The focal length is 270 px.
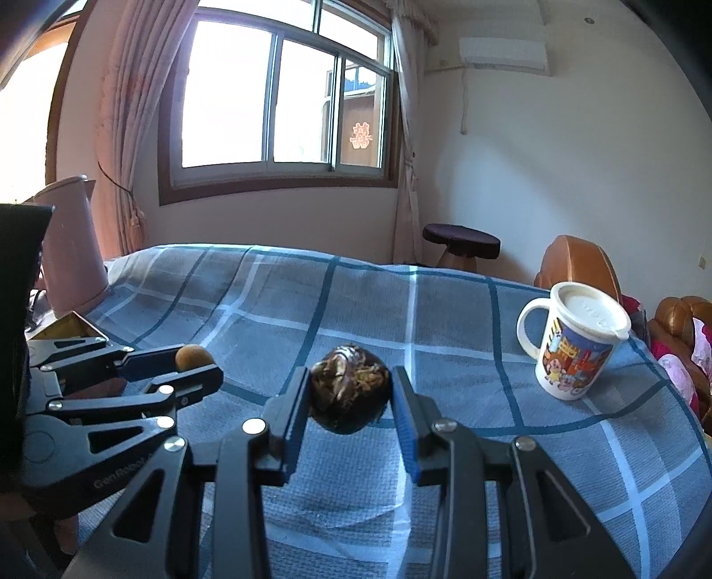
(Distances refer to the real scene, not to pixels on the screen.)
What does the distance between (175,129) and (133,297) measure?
0.987 meters

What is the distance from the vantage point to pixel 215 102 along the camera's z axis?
37.68 inches

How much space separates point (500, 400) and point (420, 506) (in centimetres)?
13.5

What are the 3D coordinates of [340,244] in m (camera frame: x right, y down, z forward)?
(-0.049, -0.433, 1.918)

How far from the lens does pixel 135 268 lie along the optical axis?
37.5cm

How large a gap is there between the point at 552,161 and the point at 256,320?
2401mm

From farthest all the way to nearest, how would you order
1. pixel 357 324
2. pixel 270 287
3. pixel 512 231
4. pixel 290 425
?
1. pixel 512 231
2. pixel 270 287
3. pixel 357 324
4. pixel 290 425

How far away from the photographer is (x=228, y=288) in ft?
1.116

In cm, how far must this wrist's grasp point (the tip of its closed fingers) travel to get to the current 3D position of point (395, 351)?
15.3

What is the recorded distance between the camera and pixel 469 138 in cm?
187.7

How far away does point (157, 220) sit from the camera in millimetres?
928

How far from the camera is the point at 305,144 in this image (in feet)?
4.955

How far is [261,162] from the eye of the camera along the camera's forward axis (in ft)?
4.227

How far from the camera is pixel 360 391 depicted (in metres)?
0.107

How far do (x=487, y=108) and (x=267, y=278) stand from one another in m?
2.468

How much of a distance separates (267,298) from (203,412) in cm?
16.9

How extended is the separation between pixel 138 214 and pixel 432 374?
111.8 centimetres

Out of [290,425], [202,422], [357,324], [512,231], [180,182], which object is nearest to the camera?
[290,425]

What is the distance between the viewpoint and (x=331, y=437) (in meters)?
0.181

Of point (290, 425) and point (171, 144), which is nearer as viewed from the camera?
point (290, 425)

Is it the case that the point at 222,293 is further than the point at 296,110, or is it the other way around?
the point at 296,110

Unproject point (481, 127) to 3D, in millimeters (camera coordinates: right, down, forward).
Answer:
(1147, -1524, 1761)

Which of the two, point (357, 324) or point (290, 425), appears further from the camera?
point (357, 324)

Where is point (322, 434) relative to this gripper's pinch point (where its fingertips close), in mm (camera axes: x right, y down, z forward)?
(-19, 58, 53)

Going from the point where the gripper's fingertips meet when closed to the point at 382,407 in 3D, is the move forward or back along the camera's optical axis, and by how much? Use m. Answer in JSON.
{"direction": "back", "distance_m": 0.019}

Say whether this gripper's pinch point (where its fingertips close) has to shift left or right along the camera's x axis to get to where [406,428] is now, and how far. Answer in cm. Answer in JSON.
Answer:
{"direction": "right", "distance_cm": 1.8}

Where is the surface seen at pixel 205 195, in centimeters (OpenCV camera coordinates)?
(-65.8, -50.7, 107.0)
